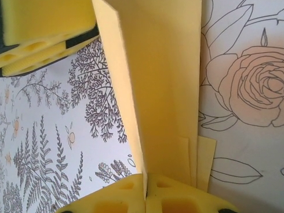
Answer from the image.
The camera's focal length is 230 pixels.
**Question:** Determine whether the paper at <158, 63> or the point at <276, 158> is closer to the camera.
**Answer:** the point at <276, 158>

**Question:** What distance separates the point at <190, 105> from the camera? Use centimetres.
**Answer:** It's about 8.7 cm away.

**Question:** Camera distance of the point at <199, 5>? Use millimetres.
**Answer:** Roughly 86 mm.

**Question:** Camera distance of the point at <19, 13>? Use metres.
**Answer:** Its depth is about 0.075 m.

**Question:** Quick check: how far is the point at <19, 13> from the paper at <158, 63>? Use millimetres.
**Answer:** Around 53 mm, point to point.

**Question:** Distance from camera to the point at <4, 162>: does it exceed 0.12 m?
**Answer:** Yep

